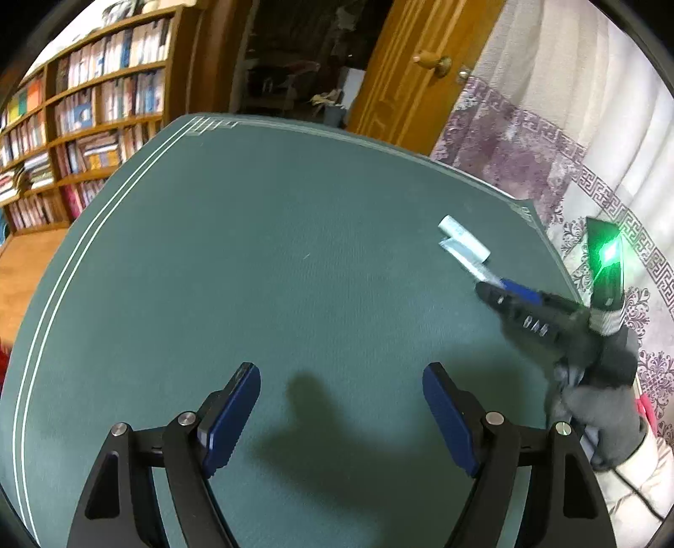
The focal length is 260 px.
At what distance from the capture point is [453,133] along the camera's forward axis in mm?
475

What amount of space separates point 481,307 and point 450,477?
0.536ft

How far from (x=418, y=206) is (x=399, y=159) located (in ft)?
0.445

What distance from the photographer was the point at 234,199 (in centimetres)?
21.7

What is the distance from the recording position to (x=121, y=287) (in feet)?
0.451

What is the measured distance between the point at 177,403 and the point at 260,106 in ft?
10.590

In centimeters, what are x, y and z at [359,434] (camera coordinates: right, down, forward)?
(1.1, 8.0, 13.6)

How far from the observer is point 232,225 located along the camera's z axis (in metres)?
0.199

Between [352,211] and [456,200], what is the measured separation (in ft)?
0.688

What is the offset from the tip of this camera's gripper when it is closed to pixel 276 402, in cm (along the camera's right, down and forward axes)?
(-3.6, 2.5, 0.4)

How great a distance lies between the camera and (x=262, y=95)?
2.168m

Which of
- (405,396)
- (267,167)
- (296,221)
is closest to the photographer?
(405,396)

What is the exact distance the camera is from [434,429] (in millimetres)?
148

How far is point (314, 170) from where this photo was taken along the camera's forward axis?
0.283 metres

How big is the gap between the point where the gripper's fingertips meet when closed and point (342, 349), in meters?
0.035

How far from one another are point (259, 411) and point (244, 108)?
3.237m

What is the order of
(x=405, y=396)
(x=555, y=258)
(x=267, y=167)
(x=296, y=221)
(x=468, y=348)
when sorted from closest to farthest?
(x=405, y=396) → (x=468, y=348) → (x=296, y=221) → (x=267, y=167) → (x=555, y=258)

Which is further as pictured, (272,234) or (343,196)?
(343,196)

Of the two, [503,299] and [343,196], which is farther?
[343,196]

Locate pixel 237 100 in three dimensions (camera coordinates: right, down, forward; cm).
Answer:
(-107.8, -203.9, 196.9)

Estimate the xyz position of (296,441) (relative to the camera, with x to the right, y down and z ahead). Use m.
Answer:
(-0.024, 0.079, 0.124)

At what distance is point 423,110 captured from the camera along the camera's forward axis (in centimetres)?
52.8

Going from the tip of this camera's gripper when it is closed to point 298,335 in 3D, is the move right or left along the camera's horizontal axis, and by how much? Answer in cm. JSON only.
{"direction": "left", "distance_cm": 2.6}

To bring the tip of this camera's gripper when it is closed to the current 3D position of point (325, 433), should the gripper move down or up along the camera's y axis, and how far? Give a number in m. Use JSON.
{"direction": "down", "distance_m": 0.042}

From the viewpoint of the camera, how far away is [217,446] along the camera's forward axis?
0.209 ft

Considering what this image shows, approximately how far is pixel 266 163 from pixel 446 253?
22.9 centimetres
